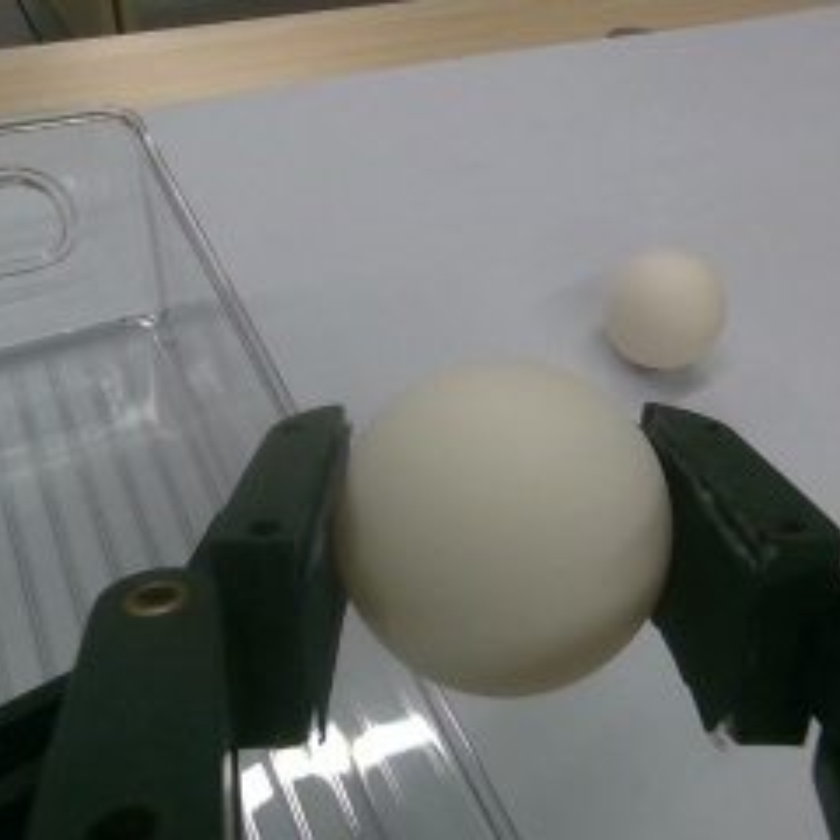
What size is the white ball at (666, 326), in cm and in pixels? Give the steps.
Physical size ≈ 3.7 cm
Edge pixels: (666, 253), (666, 369)
Apparent size = 369 - 253 = 116 px
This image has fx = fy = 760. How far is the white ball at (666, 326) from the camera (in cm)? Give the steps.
Depth = focal length · physical size / apparent size = 760 · 3.7 / 116 = 24.2 cm
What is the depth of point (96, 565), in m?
0.20
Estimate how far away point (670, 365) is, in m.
0.25
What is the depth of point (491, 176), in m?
0.32
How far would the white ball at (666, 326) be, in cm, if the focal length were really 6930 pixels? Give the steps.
Depth = focal length · physical size / apparent size = 6930 · 3.7 / 116 = 221.0 cm
